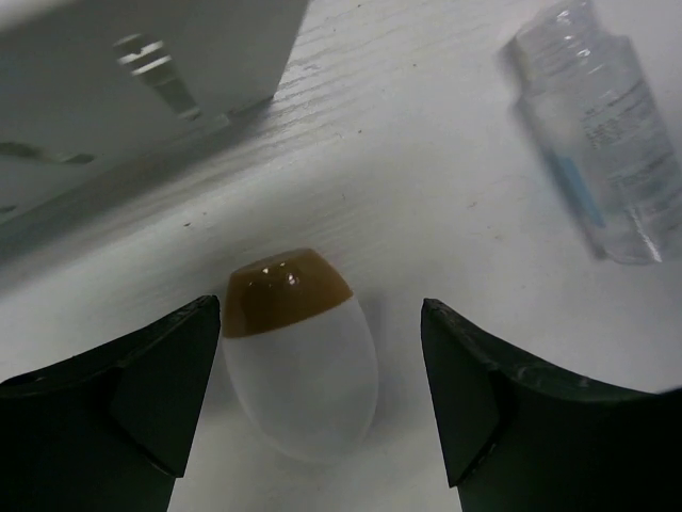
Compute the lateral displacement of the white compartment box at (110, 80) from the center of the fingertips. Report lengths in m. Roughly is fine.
Left: 0.03 m
